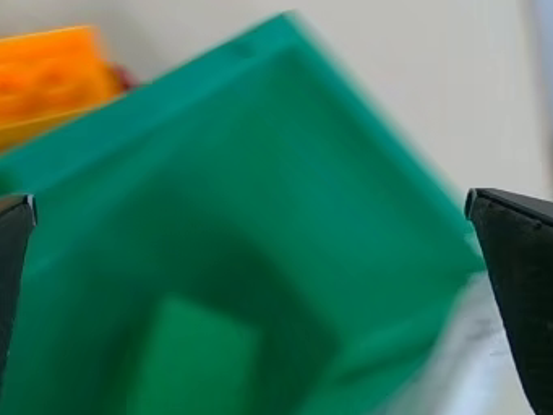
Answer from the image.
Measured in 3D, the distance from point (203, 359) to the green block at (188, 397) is 1.2 cm.
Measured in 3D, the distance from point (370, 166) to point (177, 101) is 7.0 cm.
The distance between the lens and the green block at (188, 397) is 19.0 cm.
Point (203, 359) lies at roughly 19.5 cm from the camera.
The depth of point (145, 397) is 18.2 cm.
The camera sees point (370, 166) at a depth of 20.5 cm.
